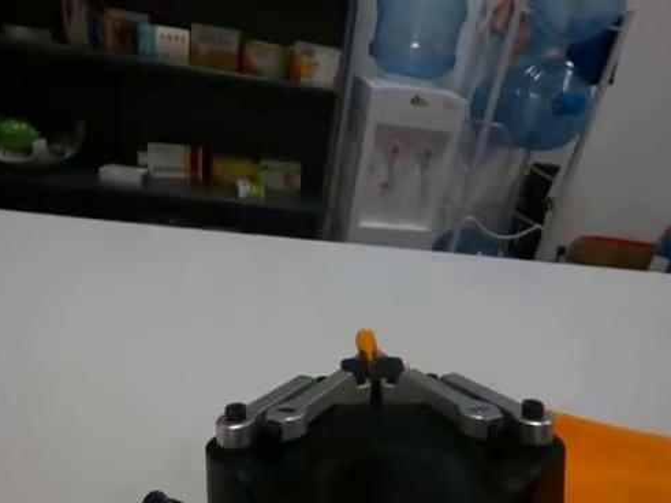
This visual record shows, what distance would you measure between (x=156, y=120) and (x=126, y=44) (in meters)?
0.249

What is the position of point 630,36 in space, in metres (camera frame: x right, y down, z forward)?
(1.126, -0.820, 1.669)

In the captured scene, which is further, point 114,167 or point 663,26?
point 663,26

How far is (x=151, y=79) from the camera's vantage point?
1.516 m

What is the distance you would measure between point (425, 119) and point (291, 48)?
1.672 feet

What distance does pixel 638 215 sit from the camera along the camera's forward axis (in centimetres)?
201.7

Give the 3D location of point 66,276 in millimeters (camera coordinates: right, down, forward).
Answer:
(-226, 21, 381)

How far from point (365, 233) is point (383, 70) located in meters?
0.525

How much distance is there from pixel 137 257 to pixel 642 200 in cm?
223.3

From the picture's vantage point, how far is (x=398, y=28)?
1.307m

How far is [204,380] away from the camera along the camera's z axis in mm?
300

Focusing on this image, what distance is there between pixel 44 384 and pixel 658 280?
648 millimetres

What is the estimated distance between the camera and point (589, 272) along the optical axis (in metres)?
0.546

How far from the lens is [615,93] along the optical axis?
176.1 centimetres

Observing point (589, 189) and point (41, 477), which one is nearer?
point (41, 477)

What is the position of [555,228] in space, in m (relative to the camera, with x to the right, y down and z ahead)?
(1.002, -0.102, 2.007)

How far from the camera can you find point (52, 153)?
141.7 cm

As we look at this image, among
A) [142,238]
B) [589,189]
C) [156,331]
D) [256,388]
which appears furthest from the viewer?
[589,189]

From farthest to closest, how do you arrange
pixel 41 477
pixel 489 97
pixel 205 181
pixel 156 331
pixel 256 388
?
pixel 205 181
pixel 489 97
pixel 156 331
pixel 256 388
pixel 41 477

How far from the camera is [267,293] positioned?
0.404 m

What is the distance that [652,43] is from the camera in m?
1.687

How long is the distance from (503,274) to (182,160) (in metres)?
1.320

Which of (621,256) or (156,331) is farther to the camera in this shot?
(621,256)
